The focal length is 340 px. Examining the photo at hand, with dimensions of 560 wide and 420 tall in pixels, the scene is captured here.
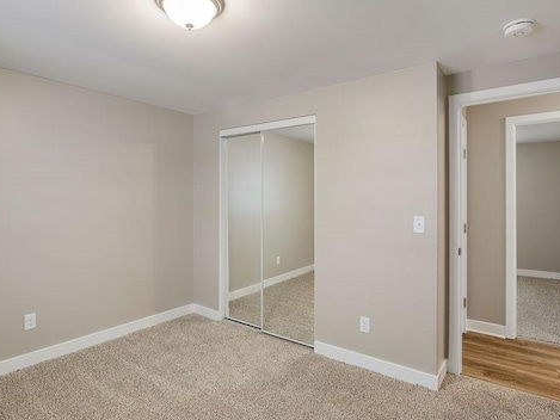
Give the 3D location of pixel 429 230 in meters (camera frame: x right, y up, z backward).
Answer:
(1.10, -0.15, -2.56)

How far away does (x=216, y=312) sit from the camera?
3936 millimetres

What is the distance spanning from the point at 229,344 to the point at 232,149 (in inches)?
82.1

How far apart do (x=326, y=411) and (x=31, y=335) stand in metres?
2.43

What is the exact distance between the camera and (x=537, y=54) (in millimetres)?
2378

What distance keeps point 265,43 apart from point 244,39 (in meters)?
0.15

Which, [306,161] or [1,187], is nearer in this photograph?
[1,187]

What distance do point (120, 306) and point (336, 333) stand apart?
2136 mm

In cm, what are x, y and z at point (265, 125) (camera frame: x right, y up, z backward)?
(-16, 88, -350)

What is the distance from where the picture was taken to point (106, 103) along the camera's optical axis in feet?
10.6

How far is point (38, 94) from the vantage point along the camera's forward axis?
2.75 meters

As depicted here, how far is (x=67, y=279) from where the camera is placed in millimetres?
2992

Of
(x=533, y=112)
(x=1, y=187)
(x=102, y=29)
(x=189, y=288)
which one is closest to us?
(x=102, y=29)

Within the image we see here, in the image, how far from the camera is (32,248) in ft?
9.04

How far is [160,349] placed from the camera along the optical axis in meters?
3.13

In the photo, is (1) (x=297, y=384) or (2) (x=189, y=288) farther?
(2) (x=189, y=288)

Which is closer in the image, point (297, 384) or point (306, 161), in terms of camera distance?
point (297, 384)

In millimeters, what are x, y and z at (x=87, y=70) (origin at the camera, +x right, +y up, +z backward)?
(-1541, 1114, -2619)

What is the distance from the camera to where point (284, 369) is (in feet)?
9.26

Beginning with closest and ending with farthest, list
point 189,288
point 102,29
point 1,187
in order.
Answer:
point 102,29 < point 1,187 < point 189,288

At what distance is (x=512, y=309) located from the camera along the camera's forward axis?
3505 millimetres

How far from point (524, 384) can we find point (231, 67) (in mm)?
3283

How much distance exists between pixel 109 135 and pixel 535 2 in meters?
3.37
